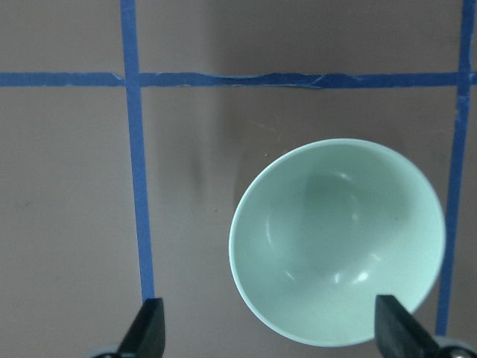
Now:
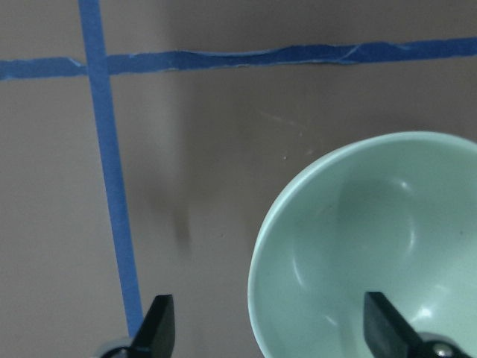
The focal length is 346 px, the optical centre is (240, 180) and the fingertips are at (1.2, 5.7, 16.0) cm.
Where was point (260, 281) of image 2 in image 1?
[240, 245]
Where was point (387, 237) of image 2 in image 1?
[339, 219]
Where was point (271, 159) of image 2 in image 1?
[255, 155]
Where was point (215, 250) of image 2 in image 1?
[211, 221]
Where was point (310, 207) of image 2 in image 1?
[280, 192]
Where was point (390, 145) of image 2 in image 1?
[334, 148]
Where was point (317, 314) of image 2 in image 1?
[285, 276]
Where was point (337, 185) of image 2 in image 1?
[298, 174]
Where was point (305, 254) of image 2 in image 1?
[277, 229]
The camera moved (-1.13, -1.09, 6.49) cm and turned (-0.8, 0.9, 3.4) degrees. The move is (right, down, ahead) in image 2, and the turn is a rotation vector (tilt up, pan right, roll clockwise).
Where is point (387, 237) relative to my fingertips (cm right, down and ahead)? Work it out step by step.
In image 1: (339, 219)
Lens distortion: small
Without the rotation = (339, 219) rotated by (0.8, -0.9, -3.4) degrees = (335, 208)
Parallax in x = 335 - 387 = -52 px
Pixels from centre = 335 - 240 = 95 px
Depth = (focal length × move right - pixels from centre × move ahead) / parallax = (346 × (-1.13) - 95 × 6.49) / (-52) = (-390.98 - 616.55) / (-52) = -1007.53 / (-52) = 19.4 cm
Right of the camera = (x - centre x) × depth / focal length = (387 - 240) × 19.4 / 346 = 8.2 cm
Down from the camera = (y - centre y) × depth / focal length = (237 - 180) × 19.4 / 346 = 3.2 cm
Offset = (right, down, depth) - fingertips = (8.2, 3.2, 19.4) - (1.2, 5.7, 16.0) = (7.0, -2.5, 3.4) cm
Between the fingers? no
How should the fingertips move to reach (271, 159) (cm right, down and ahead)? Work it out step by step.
In image 1: (255, 155)
Lens distortion: small
Without the rotation = (255, 155) rotated by (0.8, -0.9, -3.4) degrees = (248, 149)
Parallax in x = 248 - 271 = -23 px
Pixels from centre = 248 - 240 = 8 px
Depth = (focal length × move right - pixels from centre × move ahead) / parallax = (346 × (-1.13) - 8 × 6.49) / (-23) = (-390.98 - 51.92) / (-23) = -442.9 / (-23) = 19.3 cm
Right of the camera = (x - centre x) × depth / focal length = (271 - 240) × 19.3 / 346 = 1.7 cm
Down from the camera = (y - centre y) × depth / focal length = (159 - 180) × 19.3 / 346 = -1.2 cm
Offset = (right, down, depth) - fingertips = (1.7, -1.2, 19.3) - (1.2, 5.7, 16.0) = (0.5, -6.9, 3.3) cm
Between the fingers? no
